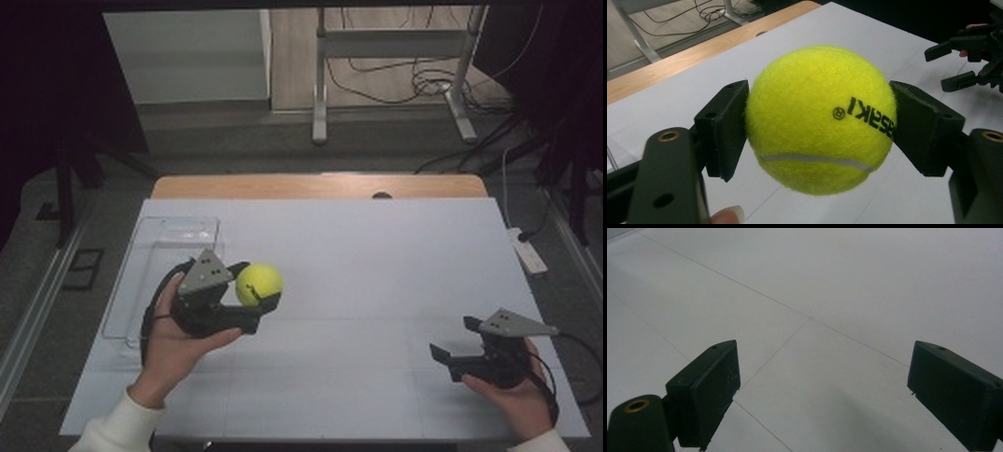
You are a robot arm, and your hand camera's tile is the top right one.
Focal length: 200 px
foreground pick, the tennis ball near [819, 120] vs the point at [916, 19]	tennis ball near [819, 120]
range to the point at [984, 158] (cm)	6.1
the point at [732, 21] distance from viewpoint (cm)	189.7
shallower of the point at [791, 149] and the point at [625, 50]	point at [791, 149]
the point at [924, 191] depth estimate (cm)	25.3
